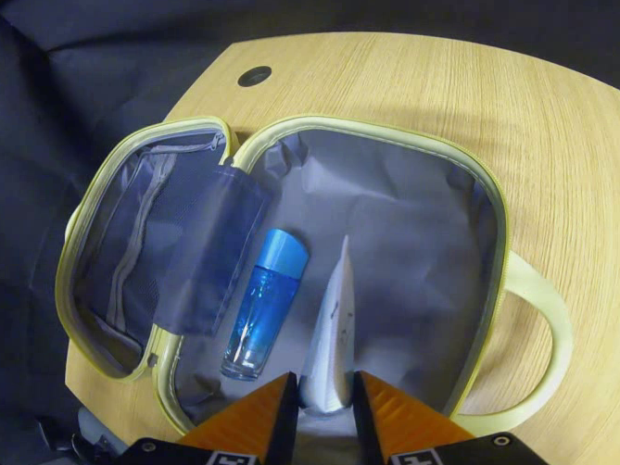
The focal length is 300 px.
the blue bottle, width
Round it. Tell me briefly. I'd put it at 4 centimeters.
